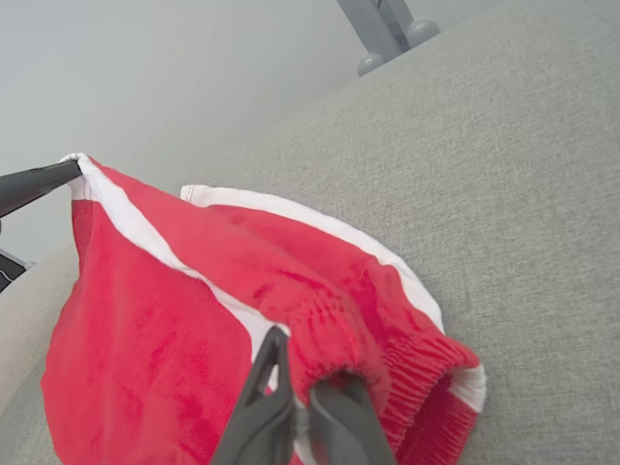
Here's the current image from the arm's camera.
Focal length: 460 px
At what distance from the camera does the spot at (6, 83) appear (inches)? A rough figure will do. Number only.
27
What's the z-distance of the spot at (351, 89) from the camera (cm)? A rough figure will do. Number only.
35
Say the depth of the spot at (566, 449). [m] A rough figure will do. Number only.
0.13
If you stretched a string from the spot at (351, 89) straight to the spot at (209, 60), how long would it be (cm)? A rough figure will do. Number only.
36
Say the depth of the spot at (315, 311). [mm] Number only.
94
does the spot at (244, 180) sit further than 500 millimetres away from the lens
No
